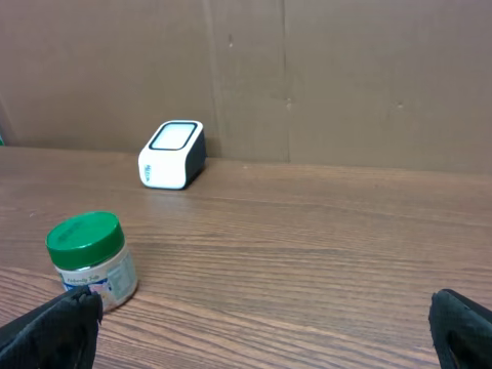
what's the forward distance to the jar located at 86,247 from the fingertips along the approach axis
6.8 inches
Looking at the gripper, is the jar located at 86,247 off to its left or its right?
left
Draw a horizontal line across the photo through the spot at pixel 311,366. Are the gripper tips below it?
no
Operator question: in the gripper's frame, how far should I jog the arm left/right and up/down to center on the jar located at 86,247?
left by 6.6 inches, then down by 4.1 inches
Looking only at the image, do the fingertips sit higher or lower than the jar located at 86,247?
lower
